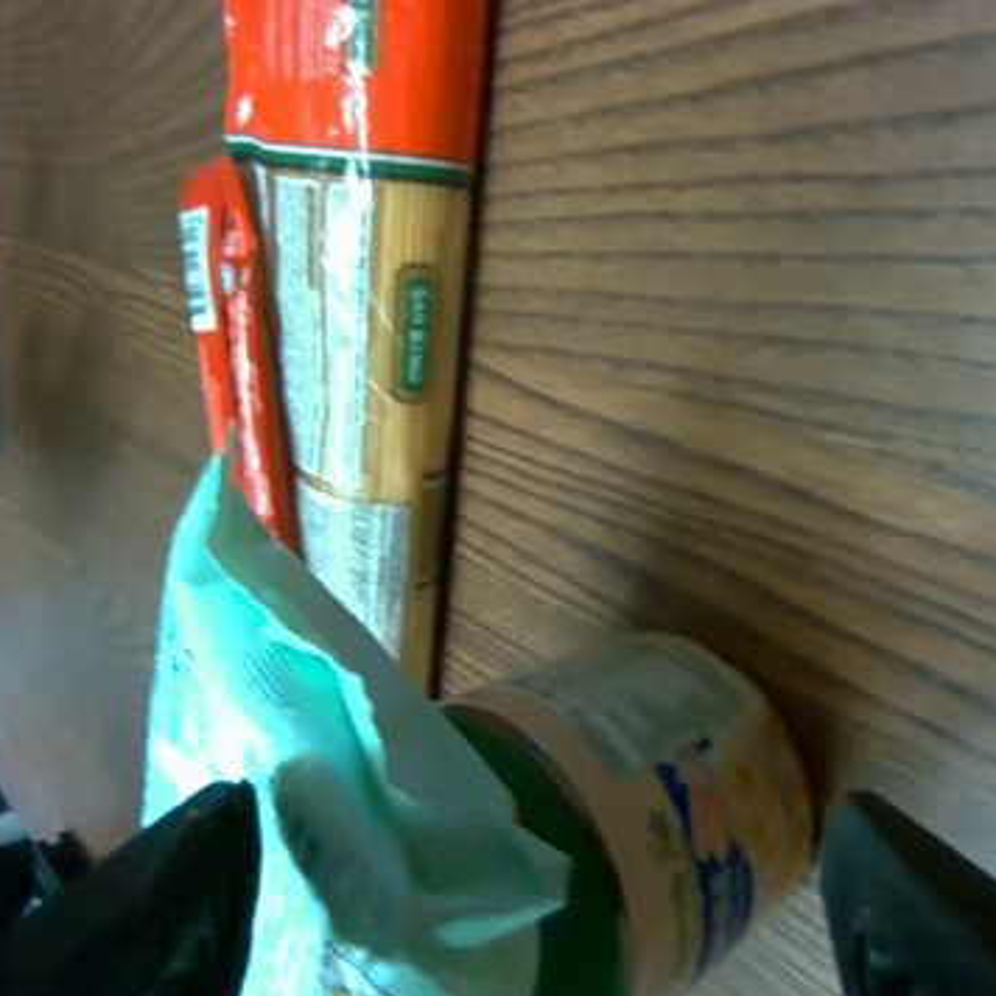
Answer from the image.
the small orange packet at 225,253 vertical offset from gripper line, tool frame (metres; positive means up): 0.032
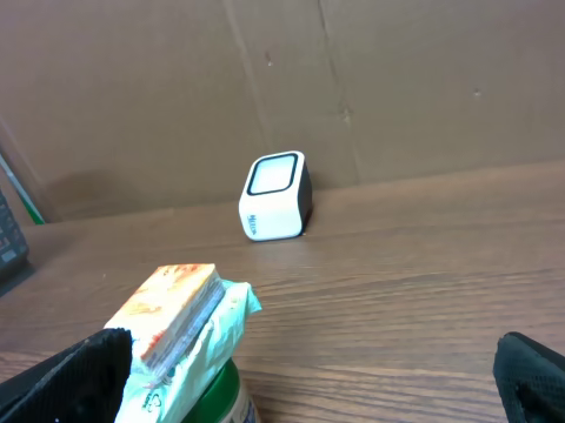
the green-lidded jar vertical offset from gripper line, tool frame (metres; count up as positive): -0.135
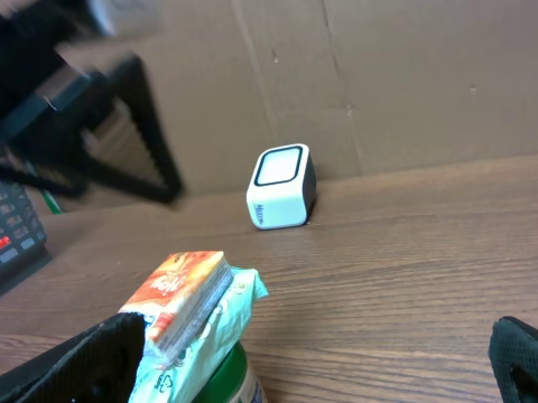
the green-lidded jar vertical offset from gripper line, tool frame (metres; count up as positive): -0.135
